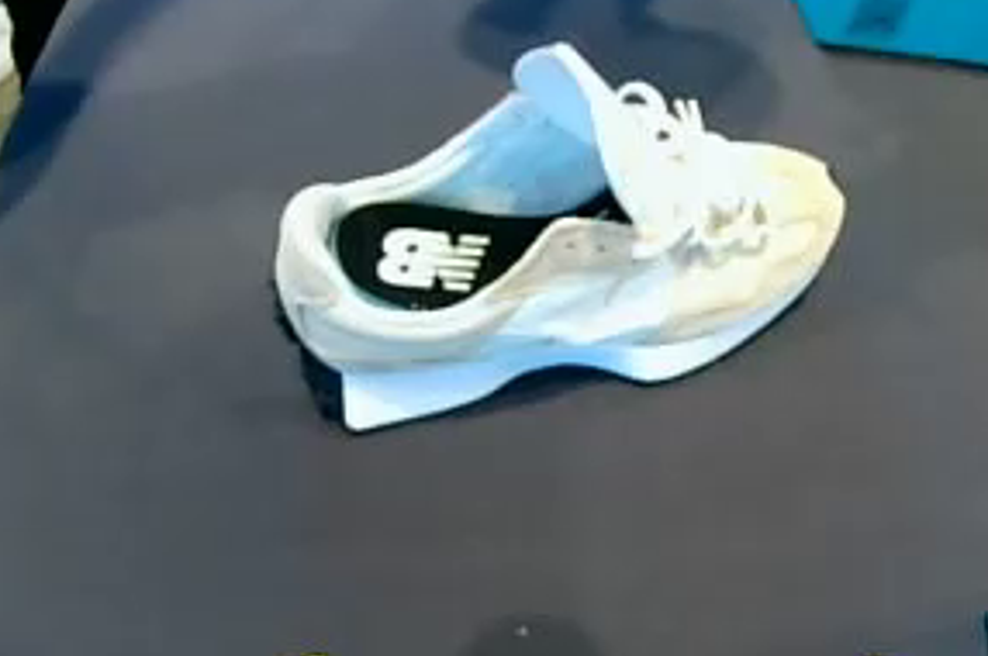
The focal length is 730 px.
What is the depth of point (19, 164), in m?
0.399
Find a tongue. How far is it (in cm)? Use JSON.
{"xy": [554, 77], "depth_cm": 26.2}
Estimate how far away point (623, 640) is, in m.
0.330
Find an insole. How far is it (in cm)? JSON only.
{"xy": [416, 253], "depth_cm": 30.8}
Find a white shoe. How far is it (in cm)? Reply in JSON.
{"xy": [585, 233], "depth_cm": 27.4}
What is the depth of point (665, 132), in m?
0.316
